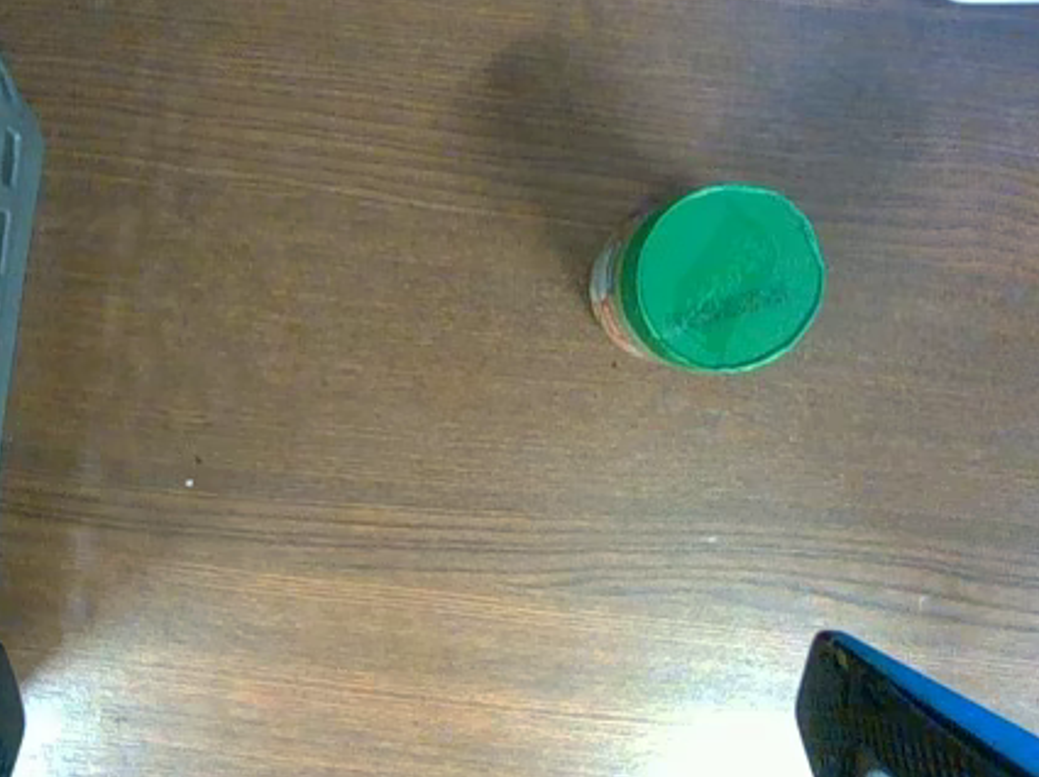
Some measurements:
> Looking at this photo, what's the depth of the green lid in metres? Roughly is fine.
About 0.28 metres.
> Would the green lid go between two walls 0.2 metres apart? Answer yes or no.
yes
